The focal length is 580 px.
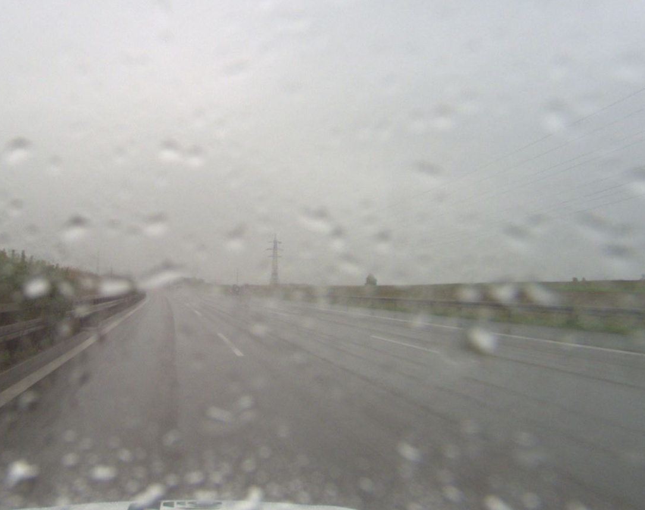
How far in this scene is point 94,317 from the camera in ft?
77.3

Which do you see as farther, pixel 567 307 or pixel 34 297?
pixel 567 307

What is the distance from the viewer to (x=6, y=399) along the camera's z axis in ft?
23.1

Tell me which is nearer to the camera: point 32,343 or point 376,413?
point 376,413

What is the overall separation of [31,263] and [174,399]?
22.6ft

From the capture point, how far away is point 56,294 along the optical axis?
13.9m

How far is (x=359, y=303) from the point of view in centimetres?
4403

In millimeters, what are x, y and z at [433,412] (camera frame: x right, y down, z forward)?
(1182, 1843, 7315)

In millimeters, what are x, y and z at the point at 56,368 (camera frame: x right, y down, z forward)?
(-5020, 2124, 9939)

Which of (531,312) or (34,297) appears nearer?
(34,297)

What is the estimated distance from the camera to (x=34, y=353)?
11.0 meters

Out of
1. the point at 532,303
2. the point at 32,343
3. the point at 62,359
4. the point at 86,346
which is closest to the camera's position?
the point at 62,359

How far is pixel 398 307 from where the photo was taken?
1477 inches

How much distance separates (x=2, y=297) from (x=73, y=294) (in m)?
4.20

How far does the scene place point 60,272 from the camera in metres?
15.9

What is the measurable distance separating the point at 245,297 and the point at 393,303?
22689mm

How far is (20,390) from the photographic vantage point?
25.2ft

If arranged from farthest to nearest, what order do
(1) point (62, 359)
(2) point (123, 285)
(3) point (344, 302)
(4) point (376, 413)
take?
(3) point (344, 302), (2) point (123, 285), (1) point (62, 359), (4) point (376, 413)

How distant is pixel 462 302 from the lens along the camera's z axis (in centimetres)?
3024

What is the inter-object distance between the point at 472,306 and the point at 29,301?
2202 centimetres

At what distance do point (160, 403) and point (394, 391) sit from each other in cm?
324

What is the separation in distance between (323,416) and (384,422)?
2.28ft

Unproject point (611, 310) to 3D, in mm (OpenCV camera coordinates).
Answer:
(8689, 1823, 21567)
